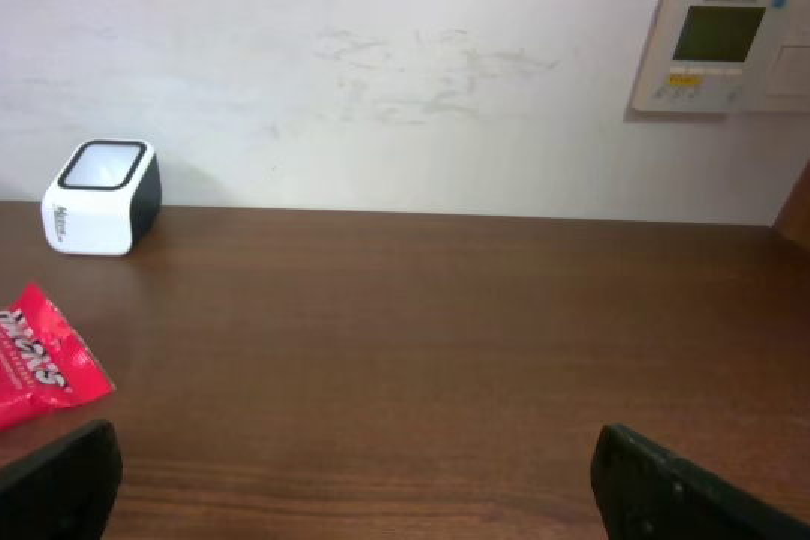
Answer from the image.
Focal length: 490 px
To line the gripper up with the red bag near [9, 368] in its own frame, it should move 0.22m to the left and 0.12m down.
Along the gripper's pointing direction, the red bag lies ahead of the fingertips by 0.18m.
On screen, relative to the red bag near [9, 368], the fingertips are lower.
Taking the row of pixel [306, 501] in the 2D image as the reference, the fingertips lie above it.
